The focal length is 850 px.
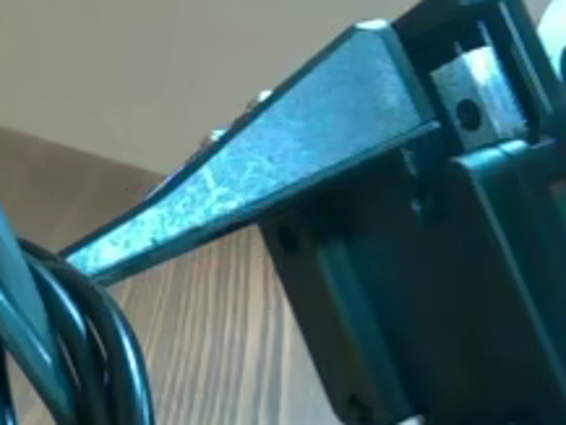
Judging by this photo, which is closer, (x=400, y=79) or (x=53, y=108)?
(x=400, y=79)

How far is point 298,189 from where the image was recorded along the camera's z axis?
0.135m

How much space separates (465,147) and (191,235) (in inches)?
2.01

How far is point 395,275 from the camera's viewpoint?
170 mm

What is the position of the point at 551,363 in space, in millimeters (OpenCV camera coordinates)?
(41, 24, 140)

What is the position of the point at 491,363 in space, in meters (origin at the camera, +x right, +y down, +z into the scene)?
(0.035, 0.026, 0.152)

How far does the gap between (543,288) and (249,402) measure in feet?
1.690

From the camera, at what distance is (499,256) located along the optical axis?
0.142 m

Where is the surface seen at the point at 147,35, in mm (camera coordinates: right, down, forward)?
(-129, -167, 790)

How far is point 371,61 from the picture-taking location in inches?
5.47

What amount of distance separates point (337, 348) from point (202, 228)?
0.064 metres

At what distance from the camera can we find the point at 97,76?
812 millimetres

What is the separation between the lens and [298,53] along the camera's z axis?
796 millimetres

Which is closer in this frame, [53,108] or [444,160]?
[444,160]

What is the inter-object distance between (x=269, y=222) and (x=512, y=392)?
6.4 centimetres

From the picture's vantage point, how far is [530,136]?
0.152 meters

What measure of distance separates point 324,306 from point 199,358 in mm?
488

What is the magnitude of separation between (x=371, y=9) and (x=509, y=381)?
0.657 metres

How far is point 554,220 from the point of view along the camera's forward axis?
144 mm

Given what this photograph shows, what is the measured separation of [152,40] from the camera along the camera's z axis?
792mm
